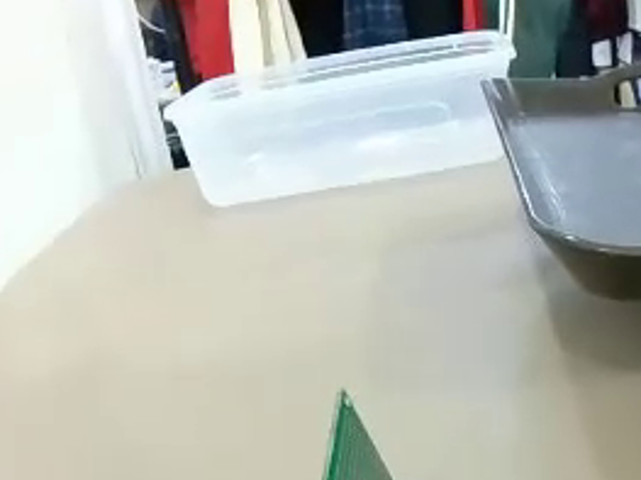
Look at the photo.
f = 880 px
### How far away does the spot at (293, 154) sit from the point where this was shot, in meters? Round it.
0.80 meters.

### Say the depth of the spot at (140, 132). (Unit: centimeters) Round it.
227 centimeters.

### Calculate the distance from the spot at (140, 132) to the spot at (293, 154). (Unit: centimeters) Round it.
155 centimeters.

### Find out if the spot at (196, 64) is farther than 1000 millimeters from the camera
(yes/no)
Yes.

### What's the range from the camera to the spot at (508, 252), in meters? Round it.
0.55 meters.

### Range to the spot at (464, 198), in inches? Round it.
27 inches.

